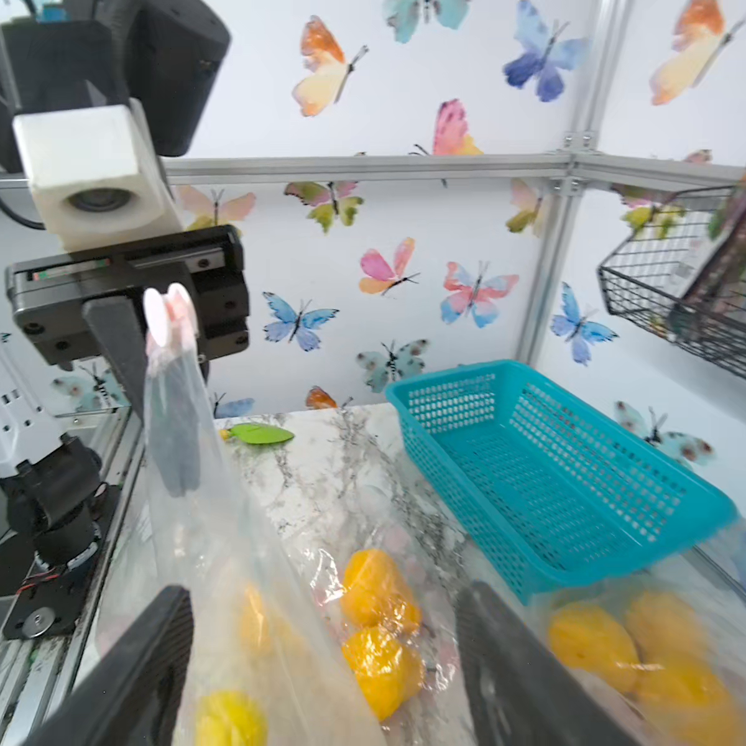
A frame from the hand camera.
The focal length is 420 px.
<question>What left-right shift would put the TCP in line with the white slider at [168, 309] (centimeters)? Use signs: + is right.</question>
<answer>-5.5</answer>
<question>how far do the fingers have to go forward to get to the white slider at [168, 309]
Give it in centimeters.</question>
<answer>8.3</answer>
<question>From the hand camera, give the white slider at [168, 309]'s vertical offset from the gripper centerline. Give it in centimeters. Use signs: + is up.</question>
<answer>+3.8</answer>
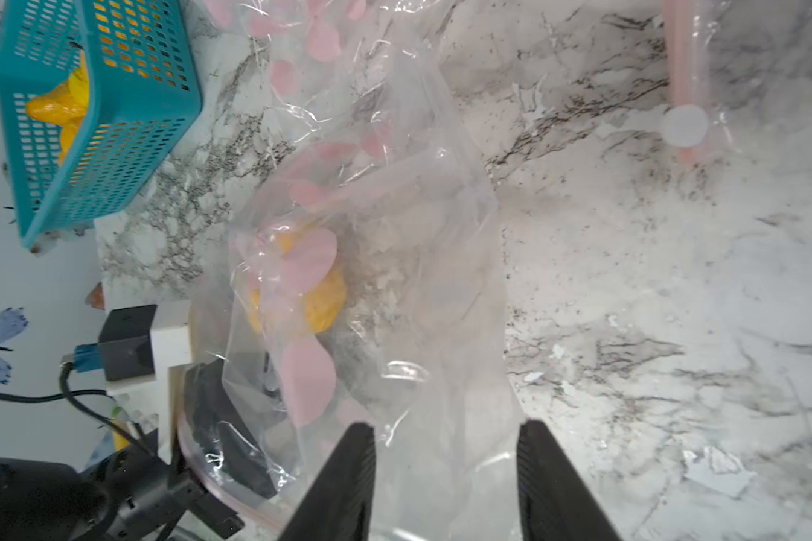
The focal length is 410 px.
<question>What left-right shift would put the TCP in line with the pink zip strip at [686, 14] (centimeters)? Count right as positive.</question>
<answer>+11.1</answer>
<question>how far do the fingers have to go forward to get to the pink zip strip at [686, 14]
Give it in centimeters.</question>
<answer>13.9</answer>
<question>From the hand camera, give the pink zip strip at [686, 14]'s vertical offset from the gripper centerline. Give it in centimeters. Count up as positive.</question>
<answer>+8.2</answer>
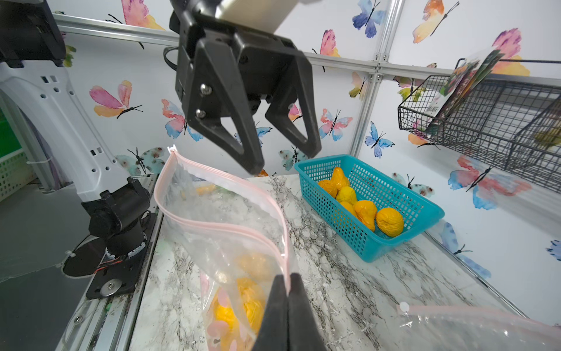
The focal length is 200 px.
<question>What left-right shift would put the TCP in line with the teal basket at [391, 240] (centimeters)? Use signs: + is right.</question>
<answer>+21.3</answer>
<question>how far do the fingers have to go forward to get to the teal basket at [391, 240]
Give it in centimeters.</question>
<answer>22.8</answer>
